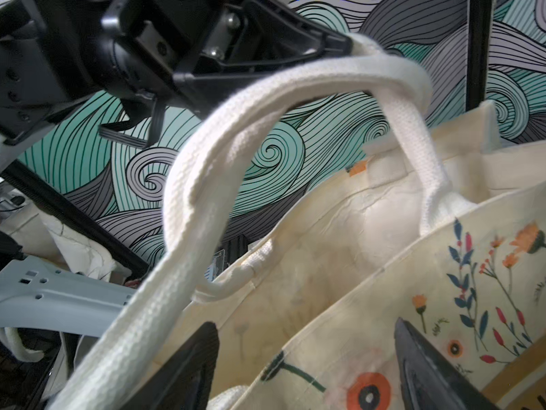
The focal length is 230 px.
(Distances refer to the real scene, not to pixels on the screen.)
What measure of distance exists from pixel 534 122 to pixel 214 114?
2.277ft

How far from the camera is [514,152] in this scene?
151 millimetres

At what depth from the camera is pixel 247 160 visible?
10.7 cm

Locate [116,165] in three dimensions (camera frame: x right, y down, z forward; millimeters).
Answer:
(-346, -84, 574)

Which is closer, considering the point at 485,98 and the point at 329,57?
the point at 329,57

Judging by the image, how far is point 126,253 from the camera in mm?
691

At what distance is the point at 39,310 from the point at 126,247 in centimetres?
41.3

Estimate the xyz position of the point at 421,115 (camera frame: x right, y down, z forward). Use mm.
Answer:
(81, -45, 115)

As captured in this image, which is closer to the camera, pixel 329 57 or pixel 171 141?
pixel 329 57

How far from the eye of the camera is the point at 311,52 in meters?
0.116

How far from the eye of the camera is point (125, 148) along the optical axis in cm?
55.6

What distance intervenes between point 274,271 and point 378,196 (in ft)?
0.398

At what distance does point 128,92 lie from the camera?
0.579ft

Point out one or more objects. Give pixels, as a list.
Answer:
- white rope handle (286, 89)

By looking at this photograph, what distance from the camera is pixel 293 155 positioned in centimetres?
59.7

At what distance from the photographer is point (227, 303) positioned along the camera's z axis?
20.2cm

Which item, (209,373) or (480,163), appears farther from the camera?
(480,163)

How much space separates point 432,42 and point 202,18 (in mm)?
593
